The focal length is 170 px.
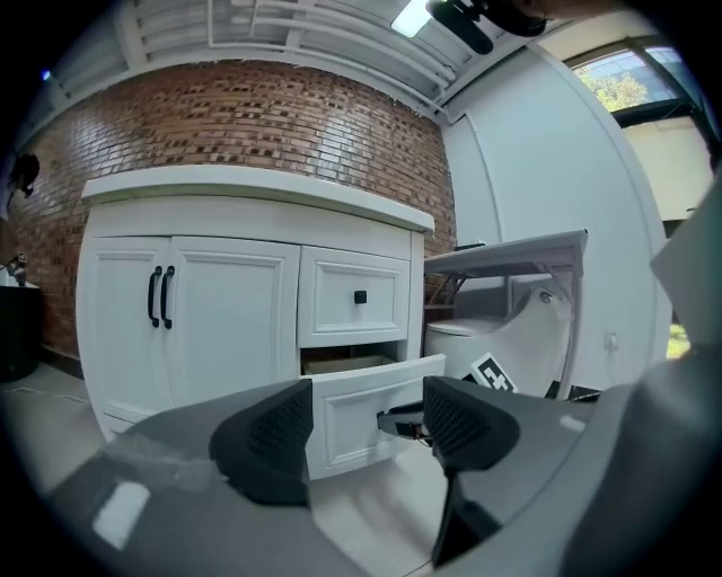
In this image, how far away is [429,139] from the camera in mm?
1084

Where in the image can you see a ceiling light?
[411,18]

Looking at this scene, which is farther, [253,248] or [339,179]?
[339,179]

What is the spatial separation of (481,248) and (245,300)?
69.0 centimetres

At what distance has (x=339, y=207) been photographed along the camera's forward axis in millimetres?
360

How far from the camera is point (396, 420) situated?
211mm

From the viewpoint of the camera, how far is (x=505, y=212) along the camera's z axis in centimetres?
81.8

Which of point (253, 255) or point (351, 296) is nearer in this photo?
point (253, 255)

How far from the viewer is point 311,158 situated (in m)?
0.750

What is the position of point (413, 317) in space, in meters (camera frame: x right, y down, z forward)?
(0.139, 0.076, 0.459)

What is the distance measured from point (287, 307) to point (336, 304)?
106 millimetres

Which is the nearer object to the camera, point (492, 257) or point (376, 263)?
point (376, 263)

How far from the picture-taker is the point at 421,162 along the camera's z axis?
1.039 metres

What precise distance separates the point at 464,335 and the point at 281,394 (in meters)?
0.700

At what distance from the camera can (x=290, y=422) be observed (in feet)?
0.213

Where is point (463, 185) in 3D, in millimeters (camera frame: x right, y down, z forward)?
(746, -787, 1052)

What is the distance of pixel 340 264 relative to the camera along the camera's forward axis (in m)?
0.375

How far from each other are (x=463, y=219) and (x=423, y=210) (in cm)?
33.5
